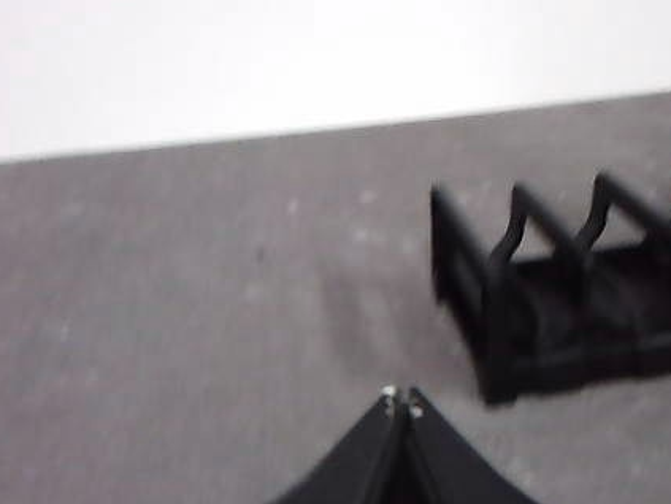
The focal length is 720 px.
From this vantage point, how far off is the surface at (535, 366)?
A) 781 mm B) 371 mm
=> B) 371 mm
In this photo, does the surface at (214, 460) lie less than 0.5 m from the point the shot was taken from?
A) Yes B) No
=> A) Yes
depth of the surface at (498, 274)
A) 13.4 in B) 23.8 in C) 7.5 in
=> A) 13.4 in
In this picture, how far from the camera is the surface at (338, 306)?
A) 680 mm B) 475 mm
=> B) 475 mm
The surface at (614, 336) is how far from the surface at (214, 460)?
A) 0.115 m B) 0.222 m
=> B) 0.222 m
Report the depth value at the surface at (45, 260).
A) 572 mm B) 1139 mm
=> A) 572 mm
